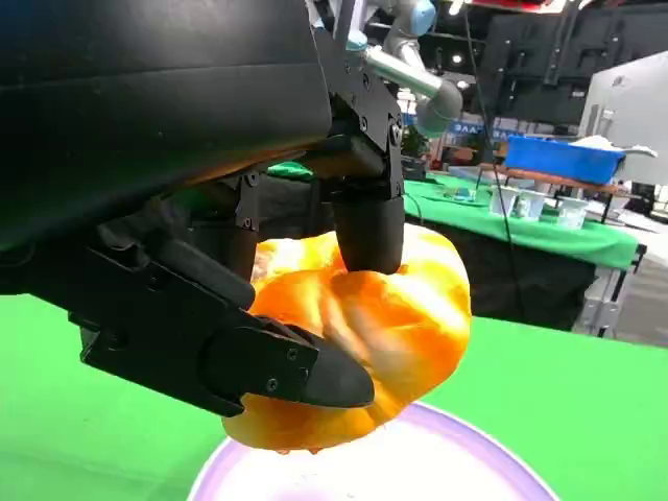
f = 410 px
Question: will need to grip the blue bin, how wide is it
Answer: Roughly 0.07 m

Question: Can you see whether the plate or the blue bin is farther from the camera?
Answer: The blue bin

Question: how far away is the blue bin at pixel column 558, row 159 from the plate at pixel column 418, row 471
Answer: Roughly 0.83 m

